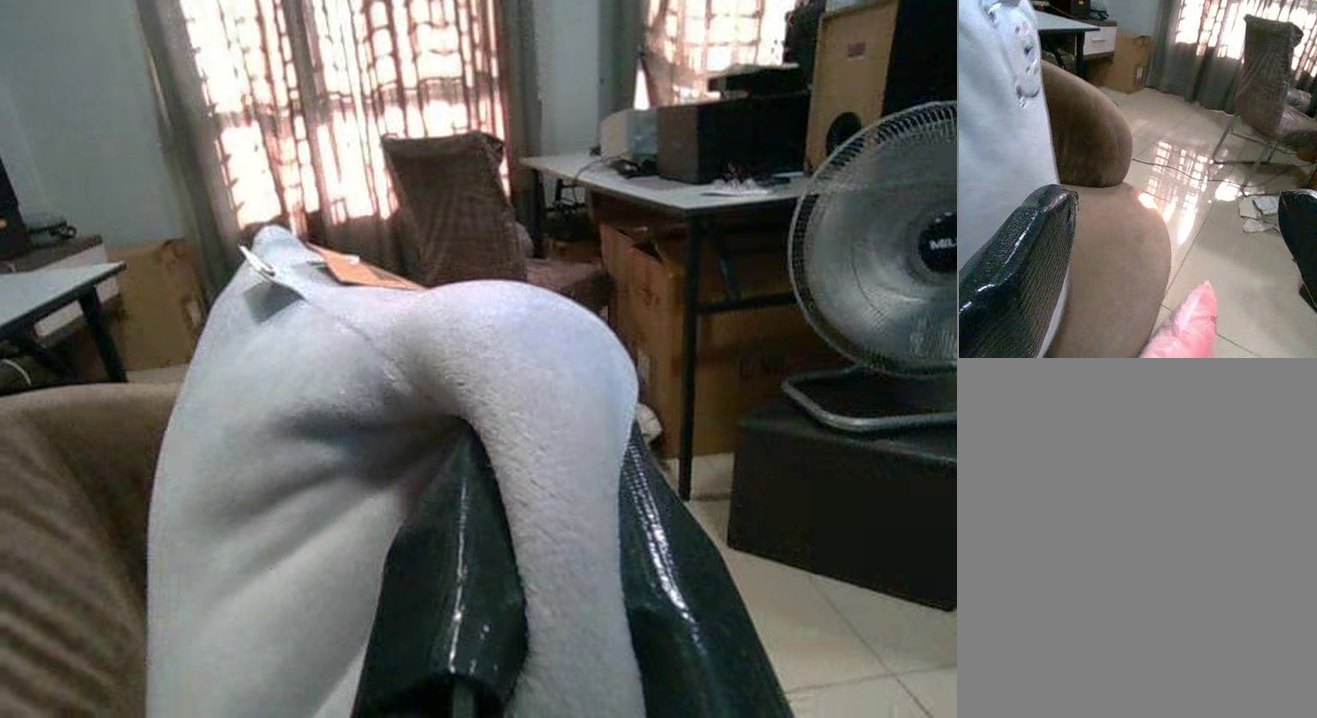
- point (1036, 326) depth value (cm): 7
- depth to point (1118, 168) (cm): 85
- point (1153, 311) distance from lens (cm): 59
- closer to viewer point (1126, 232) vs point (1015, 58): point (1015, 58)
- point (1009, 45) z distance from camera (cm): 24
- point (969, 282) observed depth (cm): 6
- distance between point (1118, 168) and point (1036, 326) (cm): 78
